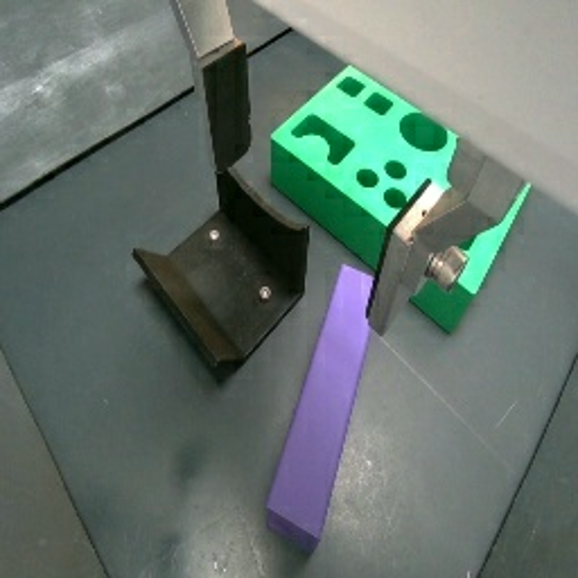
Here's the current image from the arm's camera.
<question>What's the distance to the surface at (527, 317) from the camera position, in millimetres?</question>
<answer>336 millimetres.</answer>
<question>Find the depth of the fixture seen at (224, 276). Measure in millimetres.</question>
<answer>342 millimetres.</answer>
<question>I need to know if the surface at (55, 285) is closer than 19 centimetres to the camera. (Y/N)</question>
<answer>N.</answer>
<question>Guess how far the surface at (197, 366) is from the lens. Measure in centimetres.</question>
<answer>30.7 centimetres.</answer>
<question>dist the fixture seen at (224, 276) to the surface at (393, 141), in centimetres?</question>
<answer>20.7 centimetres.</answer>
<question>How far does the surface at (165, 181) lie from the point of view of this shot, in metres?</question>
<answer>0.409 metres.</answer>
